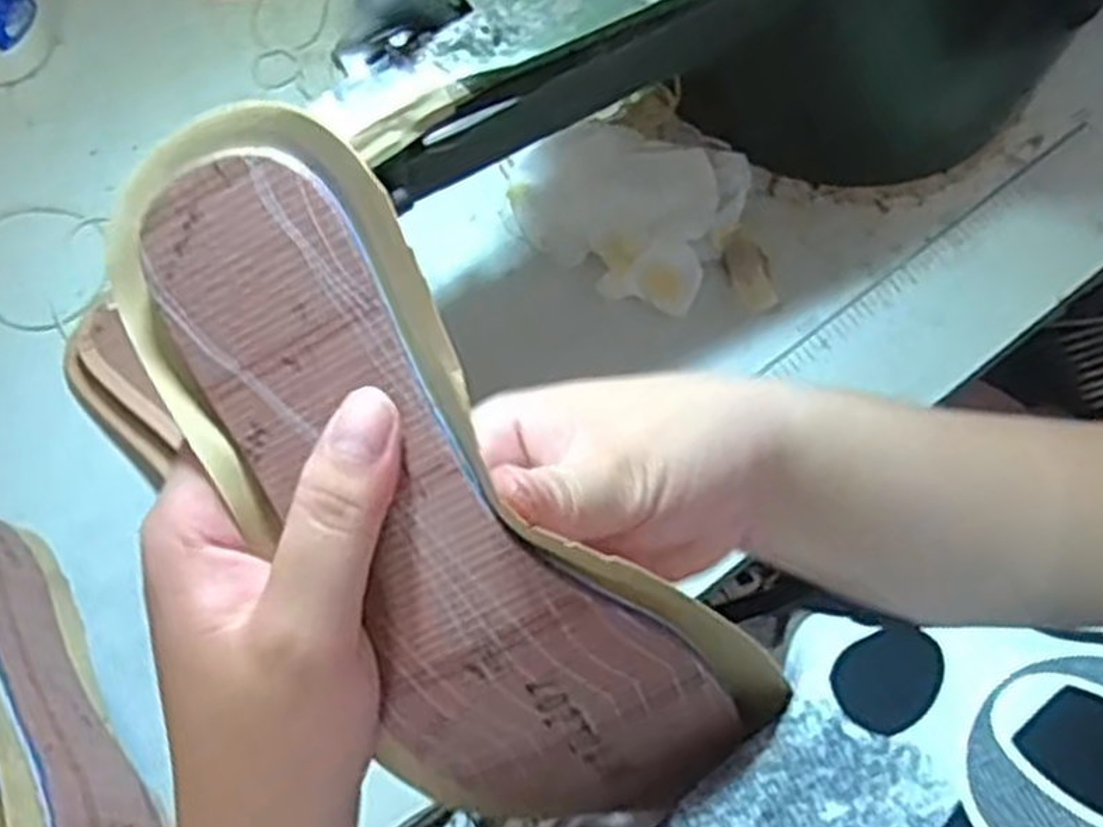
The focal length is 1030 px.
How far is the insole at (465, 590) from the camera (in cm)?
26.4
